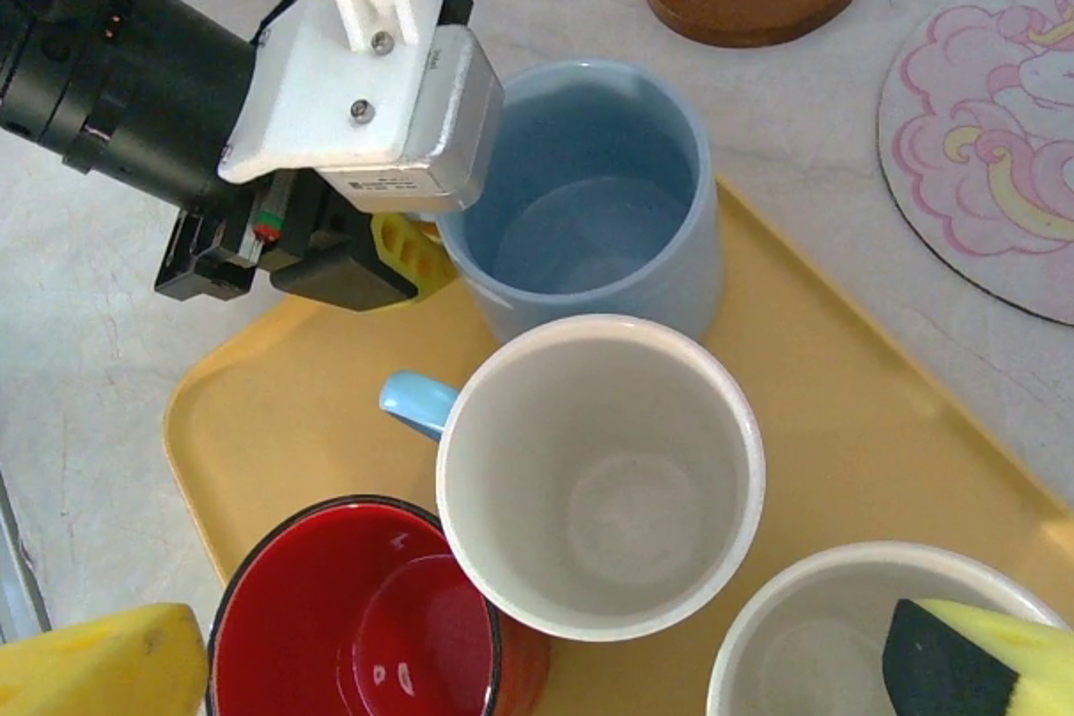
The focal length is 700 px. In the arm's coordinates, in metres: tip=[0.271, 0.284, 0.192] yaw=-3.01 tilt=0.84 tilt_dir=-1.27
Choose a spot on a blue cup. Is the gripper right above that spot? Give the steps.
Blue cup: at (587, 215)
Spot straight below the gripper: (601, 640)
Error right in the image: about -0.007 m
Error up in the image: about 0.167 m
Image right, in the arm's axes = (cos(yaw), sin(yaw)) = (cos(-3.01), sin(-3.01)) = (-0.991, -0.131)
Image up, in the arm's axes = (-sin(yaw), cos(yaw)) = (0.131, -0.991)
Move = error right * image right + error up * image up = -0.007 * (-0.991, -0.131) + 0.167 * (0.131, -0.991) = (0.029, -0.165) m
New position = tip + move = (0.271, 0.284) + (0.029, -0.165) = (0.300, 0.119) m
Distance to move = sqrt(0.029^2 + (-0.165)^2) = 0.168 m
Lined up (within 0.02 m)? 0.168 >= 0.02, so no
